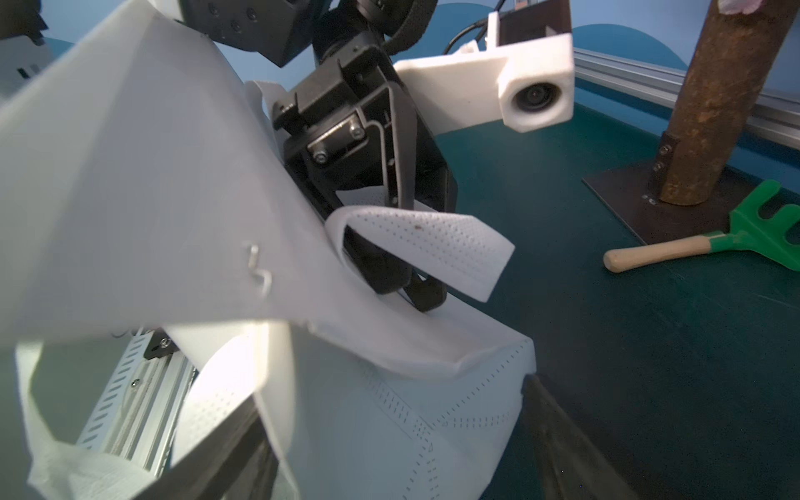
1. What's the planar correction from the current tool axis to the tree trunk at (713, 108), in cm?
28.1 to the right, 7.3 up
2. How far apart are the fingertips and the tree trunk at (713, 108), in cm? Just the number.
36.3
